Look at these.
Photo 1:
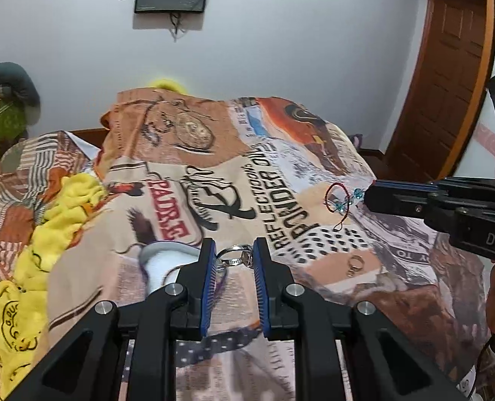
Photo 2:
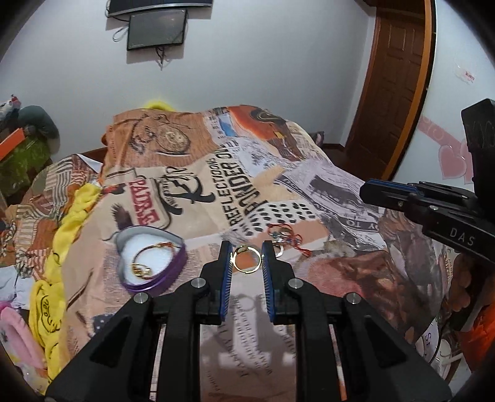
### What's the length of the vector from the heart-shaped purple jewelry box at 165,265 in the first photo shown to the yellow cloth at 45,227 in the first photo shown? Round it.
That's roughly 11 in.

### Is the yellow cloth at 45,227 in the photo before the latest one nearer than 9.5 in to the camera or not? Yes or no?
No.

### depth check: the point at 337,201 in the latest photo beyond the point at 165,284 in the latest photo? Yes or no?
Yes.

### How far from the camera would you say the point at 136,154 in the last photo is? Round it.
It's roughly 19 in from the lens.

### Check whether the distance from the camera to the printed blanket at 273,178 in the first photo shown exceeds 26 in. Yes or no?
No.

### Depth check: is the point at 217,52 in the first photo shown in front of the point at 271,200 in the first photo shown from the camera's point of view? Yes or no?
No.

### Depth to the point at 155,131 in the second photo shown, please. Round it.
Maybe 21 in.

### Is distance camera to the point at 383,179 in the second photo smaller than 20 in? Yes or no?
No.

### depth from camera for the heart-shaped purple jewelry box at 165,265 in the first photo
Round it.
I'd estimate 10 in.

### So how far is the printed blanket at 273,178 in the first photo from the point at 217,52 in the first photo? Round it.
My estimate is 46 in.

